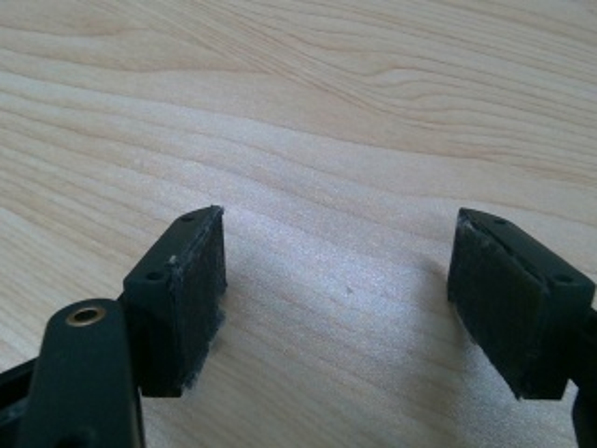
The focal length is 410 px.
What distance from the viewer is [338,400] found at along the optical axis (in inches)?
3.61

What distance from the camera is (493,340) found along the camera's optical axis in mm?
75

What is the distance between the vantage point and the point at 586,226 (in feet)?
0.368

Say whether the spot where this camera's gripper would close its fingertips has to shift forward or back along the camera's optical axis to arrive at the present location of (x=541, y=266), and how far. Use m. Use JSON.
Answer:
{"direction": "back", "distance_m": 0.048}

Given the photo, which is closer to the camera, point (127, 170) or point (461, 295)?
point (461, 295)

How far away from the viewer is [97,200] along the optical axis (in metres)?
0.119

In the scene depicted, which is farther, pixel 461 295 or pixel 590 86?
pixel 590 86

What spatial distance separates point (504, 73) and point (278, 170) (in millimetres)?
90

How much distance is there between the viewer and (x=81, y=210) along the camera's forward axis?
11.7 centimetres

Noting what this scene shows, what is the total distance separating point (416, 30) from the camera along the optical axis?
154 mm

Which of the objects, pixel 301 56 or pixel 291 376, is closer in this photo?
pixel 291 376

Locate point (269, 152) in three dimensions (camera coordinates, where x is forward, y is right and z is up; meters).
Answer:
(0.126, -0.009, 0.022)

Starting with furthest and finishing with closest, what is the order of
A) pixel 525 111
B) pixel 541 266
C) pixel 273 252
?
pixel 525 111
pixel 273 252
pixel 541 266

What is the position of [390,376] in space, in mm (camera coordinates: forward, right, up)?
(94, 22, -36)

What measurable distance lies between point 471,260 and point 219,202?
0.069 m

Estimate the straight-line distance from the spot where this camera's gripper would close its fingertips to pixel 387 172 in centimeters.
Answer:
3.1

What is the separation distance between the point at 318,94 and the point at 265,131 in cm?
2.4

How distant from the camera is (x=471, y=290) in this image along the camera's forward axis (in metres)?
0.083

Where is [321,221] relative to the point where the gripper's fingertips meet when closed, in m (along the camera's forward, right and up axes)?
(0.002, -0.004, 0.009)

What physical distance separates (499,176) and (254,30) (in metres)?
0.103

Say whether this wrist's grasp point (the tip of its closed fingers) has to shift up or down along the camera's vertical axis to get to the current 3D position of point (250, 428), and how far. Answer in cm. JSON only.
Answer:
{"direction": "down", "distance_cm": 3.7}

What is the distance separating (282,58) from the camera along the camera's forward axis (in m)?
0.147

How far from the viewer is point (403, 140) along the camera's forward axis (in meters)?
0.128

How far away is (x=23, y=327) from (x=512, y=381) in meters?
0.110

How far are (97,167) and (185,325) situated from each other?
7.7 cm

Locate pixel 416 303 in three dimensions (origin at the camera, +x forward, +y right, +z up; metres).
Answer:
(0.102, 0.030, -0.020)

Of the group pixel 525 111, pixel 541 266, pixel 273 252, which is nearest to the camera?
pixel 541 266
